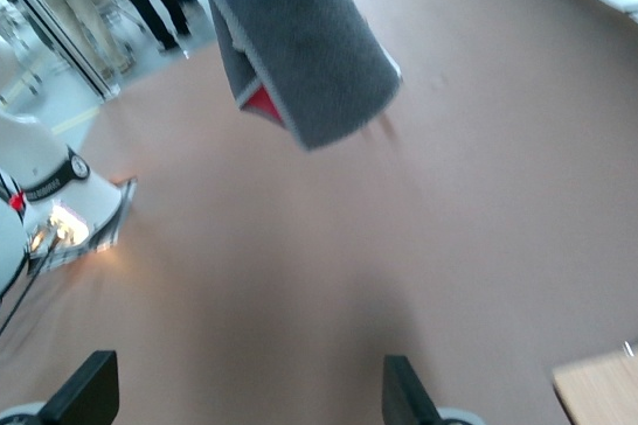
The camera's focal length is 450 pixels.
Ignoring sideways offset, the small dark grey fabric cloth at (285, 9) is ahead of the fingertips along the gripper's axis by 5 inches.
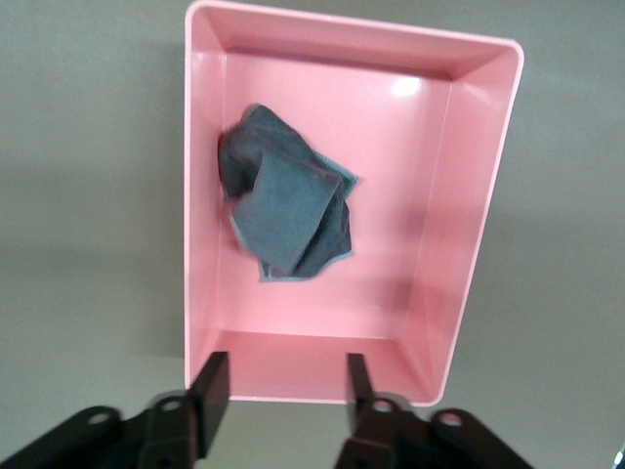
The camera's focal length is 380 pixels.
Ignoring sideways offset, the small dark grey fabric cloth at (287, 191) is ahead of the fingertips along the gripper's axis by 6 inches.
